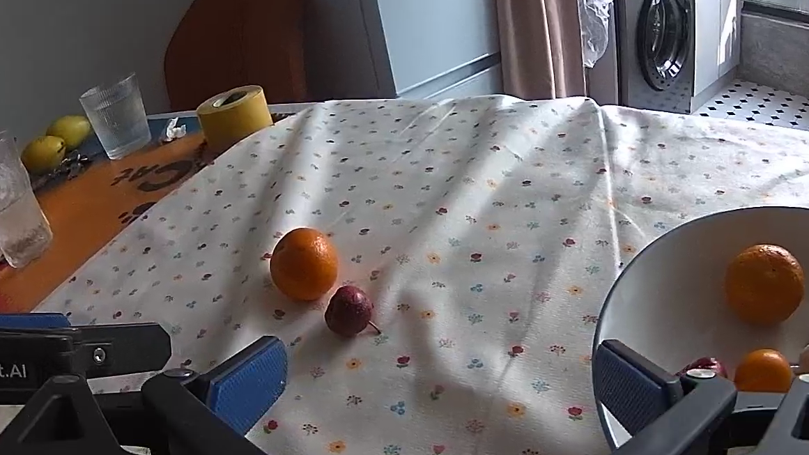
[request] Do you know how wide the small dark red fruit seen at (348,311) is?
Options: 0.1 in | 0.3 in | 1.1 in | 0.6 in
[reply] 1.1 in
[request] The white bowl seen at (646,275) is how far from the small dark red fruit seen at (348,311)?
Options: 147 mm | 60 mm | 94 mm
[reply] 147 mm
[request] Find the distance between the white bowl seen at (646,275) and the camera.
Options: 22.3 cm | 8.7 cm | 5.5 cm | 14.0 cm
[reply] 22.3 cm
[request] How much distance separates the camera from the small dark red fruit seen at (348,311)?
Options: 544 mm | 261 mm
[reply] 261 mm
